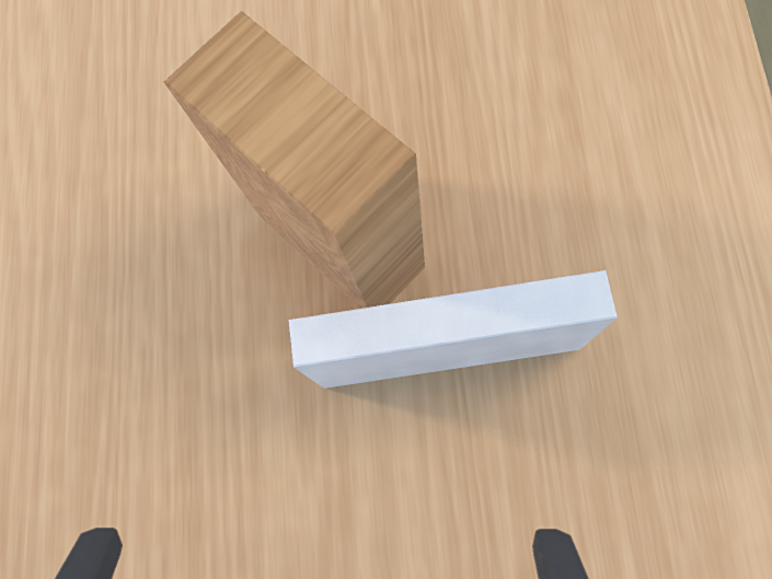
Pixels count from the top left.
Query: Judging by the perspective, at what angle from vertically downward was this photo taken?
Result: 16°
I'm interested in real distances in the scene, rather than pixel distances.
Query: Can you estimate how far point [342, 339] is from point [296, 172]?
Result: 4 inches
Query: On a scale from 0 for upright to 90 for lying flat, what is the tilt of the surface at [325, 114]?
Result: 90°
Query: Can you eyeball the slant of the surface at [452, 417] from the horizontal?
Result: 0°
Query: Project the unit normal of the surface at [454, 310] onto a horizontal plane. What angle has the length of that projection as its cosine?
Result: 90°
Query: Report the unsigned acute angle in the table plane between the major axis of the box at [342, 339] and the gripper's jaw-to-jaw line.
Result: 8°
